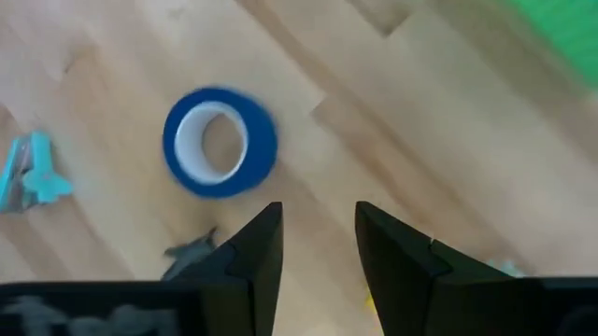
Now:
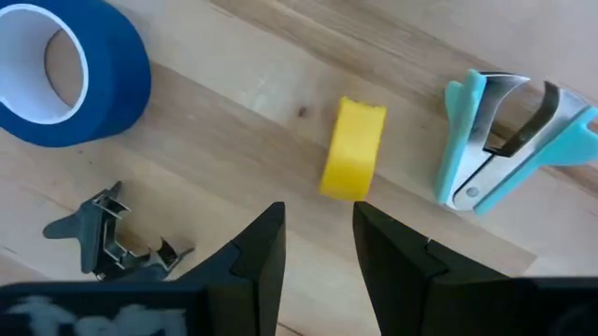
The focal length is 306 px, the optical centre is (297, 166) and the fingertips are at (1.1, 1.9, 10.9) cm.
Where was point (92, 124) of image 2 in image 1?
[232, 187]
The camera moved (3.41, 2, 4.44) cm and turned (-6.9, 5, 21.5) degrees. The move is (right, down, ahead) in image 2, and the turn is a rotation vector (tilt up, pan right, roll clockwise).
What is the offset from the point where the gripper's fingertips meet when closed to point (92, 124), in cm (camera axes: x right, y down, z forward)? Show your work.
In image 1: (232, 187)
Lens distortion: small
Corrected for the turn = (232, 187) rotated by (6.9, -5, -21.5) degrees = (210, 179)
Shift in x = 210 - 92 = 118 px
Pixels from centre = 210 - 297 = -87 px
Depth = (focal length * move right - pixels from centre * move ahead) / shift = (306 * 3.41 - (-87) * 4.44) / 118 = (1043.46 - (-386.28)) / 118 = 1429.74 / 118 = 12.1 cm
Right of the camera = (x - centre x) * depth / focal length = (92 - 297) * 12.1 / 306 = -8.1 cm
Down from the camera = (y - centre y) * depth / focal length = (124 - 166) * 12.1 / 306 = -1.7 cm
From the fingertips = (right, down, depth) - fingertips = (-8.1, -1.7, 12.1) - (1.1, 1.9, 10.9) = (-9.2, -3.6, 1.2) cm
Would closing now pinch that exact spot? no
